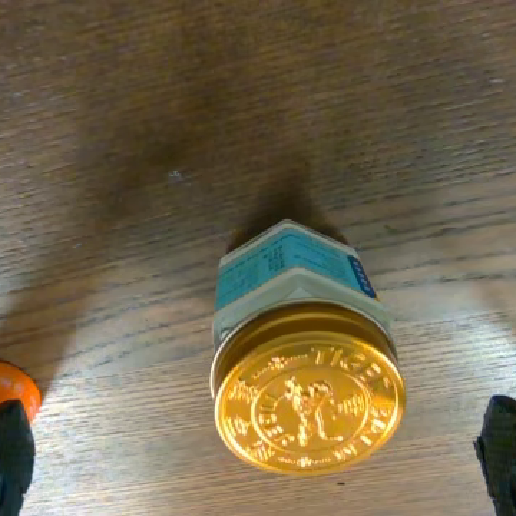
Q1. I want to know the distance between the gripper fingertips and the container at (x=308, y=393). I need it in inches. Digits only.
A1. 0.5

